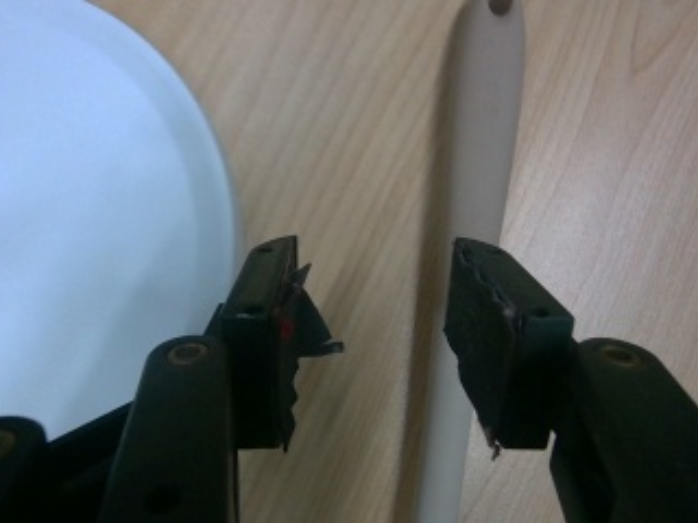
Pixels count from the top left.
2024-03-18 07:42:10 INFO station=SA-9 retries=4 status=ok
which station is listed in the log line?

SA-9

delta depth pixel (339, 434) vs pixel (14, 423) in meters? Roughly is fine. Digits only.

0.09

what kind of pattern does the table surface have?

wood grain streaks

the depth at the beige utensil handle at (474, 205) in meters? Roughly is fine. Digits only.

0.15

Where along the depth axis is pixel (638, 334), counting from the camera in meters? Roughly is fine. Digits only.

0.16

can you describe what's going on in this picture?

a black two-fingered gripper is open above a table with a light wood-grain surface. a long beige handle with a hole near its end lies under the right finger. part of a pale, round-edged item sits on the left.

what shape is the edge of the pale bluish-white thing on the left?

curved, like part of a circle

